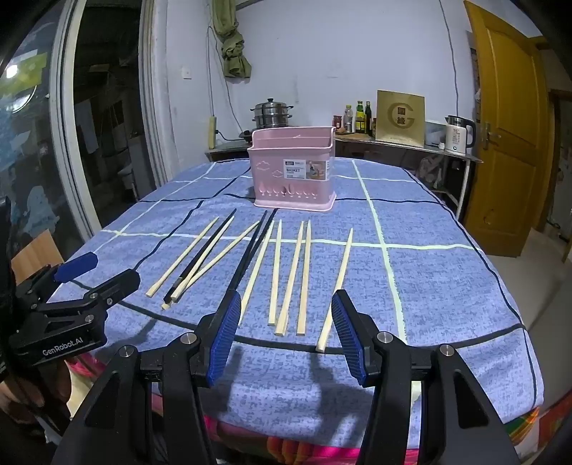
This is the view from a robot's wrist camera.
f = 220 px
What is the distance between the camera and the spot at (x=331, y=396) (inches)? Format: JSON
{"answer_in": 4.2}

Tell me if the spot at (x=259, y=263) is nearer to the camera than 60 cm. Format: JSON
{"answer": true}

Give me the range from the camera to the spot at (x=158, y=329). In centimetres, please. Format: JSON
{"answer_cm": 18.0}

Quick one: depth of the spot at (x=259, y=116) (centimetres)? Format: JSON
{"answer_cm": 133.6}

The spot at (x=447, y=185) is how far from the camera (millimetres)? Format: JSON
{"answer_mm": 1277}

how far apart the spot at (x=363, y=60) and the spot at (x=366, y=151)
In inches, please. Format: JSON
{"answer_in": 29.3}

